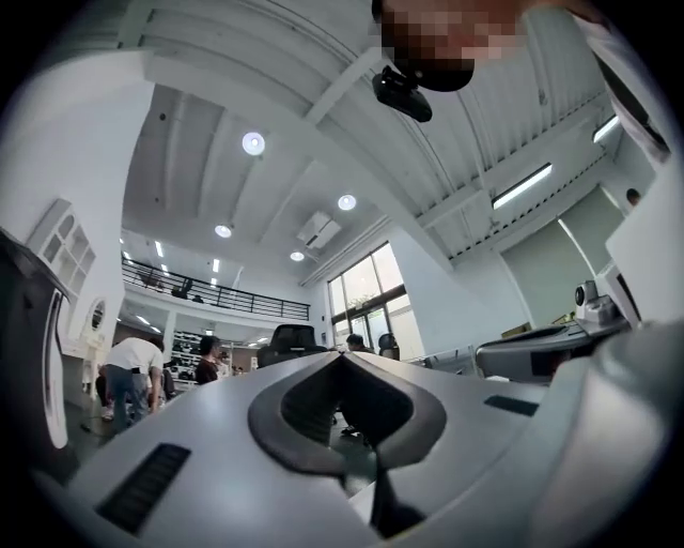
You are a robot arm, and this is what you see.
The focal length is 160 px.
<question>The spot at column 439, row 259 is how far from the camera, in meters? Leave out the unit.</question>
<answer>2.84</answer>
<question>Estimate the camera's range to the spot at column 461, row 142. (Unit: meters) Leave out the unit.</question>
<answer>1.23</answer>
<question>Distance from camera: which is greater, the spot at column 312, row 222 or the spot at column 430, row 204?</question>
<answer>spot at column 312, row 222</answer>
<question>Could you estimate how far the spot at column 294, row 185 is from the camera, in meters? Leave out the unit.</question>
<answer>4.56</answer>
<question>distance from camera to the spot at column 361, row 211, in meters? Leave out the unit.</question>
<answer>5.46</answer>
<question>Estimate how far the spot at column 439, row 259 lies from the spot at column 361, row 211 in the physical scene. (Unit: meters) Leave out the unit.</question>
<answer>3.46</answer>
